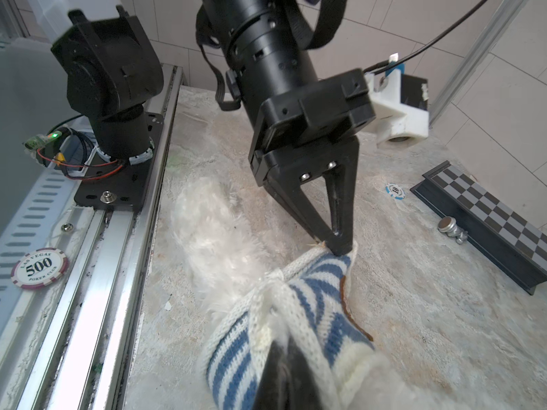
Operator: Tell me: pixel (297, 68) or pixel (213, 371), which is nearer the camera?
Robot: pixel (213, 371)
Operator: what's the real distance pixel (297, 68) to pixel (515, 180)
Robot: 657mm
Operator: Looking at this photo, what's the depth of pixel (60, 270)?
Robot: 226mm
Operator: In this picture, how far from the camera is pixel (476, 103)?
Robot: 617mm
Operator: Please determine how far apart pixel (60, 270) and pixel (213, 371) are.
Robot: 230mm
Operator: How far back from the lens is pixel (186, 147)?
Robot: 398mm
